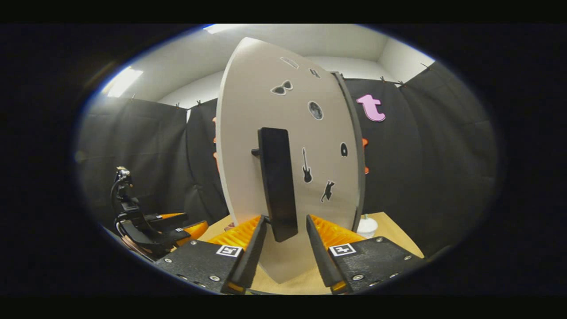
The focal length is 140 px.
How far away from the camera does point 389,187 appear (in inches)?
28.96

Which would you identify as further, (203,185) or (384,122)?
(203,185)

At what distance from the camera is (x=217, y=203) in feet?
3.501

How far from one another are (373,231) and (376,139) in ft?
2.271

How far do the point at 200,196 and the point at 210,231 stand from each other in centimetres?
44.4

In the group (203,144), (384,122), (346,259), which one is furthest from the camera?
(203,144)

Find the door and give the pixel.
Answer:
(288, 177)

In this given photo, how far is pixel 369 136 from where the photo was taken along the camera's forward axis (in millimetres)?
756

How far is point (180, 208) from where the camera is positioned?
0.968 m

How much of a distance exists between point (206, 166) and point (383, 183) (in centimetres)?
139.6

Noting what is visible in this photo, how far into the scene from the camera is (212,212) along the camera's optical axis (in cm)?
106.2

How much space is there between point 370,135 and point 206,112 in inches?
51.14

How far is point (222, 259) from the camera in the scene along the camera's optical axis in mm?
52

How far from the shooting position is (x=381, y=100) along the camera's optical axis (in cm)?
64.8

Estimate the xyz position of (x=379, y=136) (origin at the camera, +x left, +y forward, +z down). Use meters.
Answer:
(-0.676, 0.722, -0.267)

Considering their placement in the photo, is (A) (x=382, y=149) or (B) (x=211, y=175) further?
(B) (x=211, y=175)

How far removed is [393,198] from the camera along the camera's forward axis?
2.376ft

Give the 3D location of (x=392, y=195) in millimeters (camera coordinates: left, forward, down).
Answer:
(-829, 727, 216)
